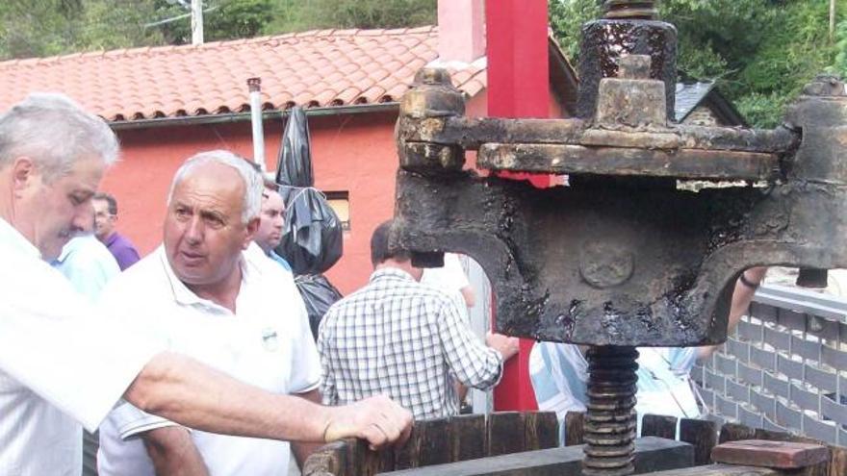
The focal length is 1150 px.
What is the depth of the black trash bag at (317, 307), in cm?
627.3
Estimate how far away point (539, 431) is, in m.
2.83
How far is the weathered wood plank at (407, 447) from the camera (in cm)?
263.3
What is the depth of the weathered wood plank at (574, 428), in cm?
284.6
